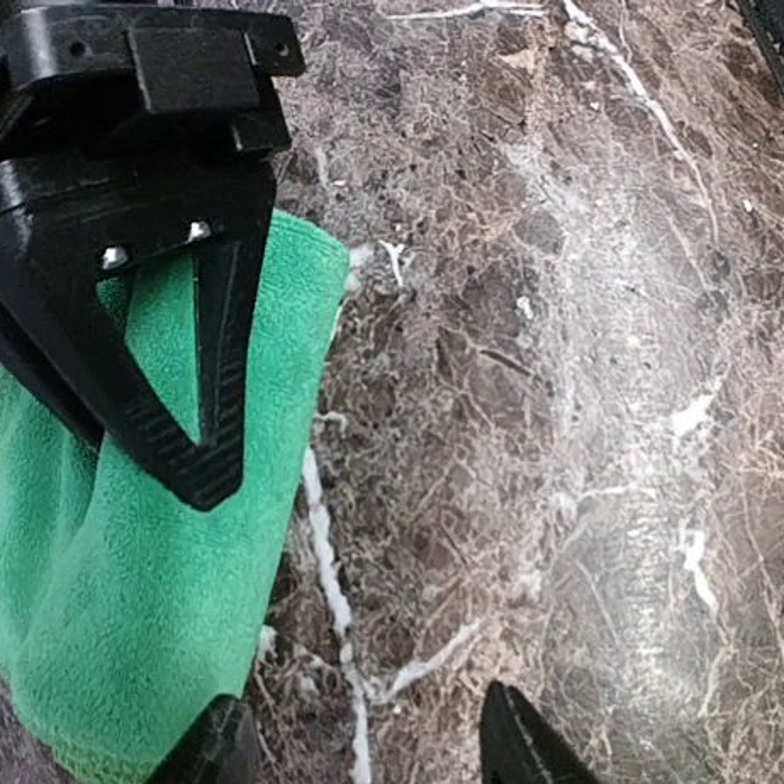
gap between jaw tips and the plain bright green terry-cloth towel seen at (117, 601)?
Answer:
about 2.4 inches
